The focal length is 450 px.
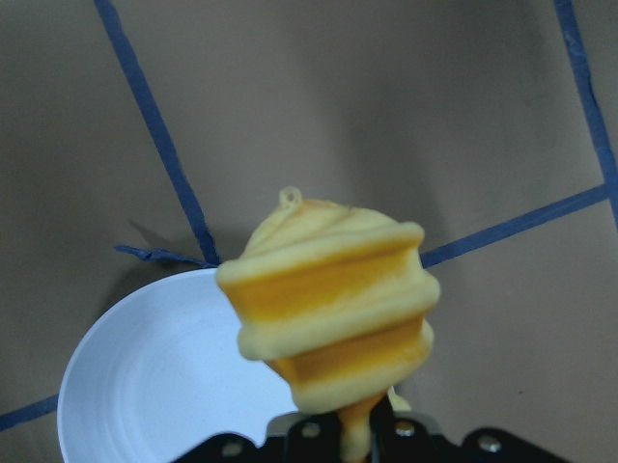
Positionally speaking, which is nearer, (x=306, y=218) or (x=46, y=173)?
(x=306, y=218)

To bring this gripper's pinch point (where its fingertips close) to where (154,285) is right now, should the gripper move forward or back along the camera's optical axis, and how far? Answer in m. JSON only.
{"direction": "forward", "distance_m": 0.084}

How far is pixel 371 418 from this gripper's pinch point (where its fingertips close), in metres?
0.036

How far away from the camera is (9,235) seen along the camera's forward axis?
10.53 inches

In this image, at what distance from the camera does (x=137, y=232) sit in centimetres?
27.0

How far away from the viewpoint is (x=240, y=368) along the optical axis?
0.284m

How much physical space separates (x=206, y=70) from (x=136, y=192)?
82mm

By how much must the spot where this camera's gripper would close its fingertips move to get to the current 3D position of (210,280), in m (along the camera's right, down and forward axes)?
(-0.069, -0.030, 0.094)

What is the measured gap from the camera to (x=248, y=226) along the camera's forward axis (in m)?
0.271

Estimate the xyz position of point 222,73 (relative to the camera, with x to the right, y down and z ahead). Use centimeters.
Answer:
(-5.0, -9.0, 25.6)

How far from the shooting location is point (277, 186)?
0.268 meters

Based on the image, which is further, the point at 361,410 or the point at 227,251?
the point at 227,251

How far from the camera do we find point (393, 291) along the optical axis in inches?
4.17

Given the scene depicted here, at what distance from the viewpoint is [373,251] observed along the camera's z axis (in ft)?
0.343

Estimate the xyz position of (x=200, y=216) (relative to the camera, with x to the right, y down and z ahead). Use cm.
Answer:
(-6.6, -0.9, 26.9)

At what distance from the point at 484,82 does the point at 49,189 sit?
26.3 centimetres

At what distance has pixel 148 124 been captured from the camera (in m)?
0.259

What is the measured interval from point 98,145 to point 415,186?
188 millimetres

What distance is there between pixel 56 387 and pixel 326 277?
26.3 centimetres

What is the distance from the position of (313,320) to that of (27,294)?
245 mm

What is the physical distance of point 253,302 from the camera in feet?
0.346

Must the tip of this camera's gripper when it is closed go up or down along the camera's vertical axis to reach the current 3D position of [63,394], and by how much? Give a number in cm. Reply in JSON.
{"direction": "down", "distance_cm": 3.5}

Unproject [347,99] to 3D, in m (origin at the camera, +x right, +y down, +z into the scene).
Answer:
(0.021, -0.077, 0.261)

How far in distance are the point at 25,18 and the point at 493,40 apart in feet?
0.868

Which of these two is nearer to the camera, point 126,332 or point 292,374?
point 292,374
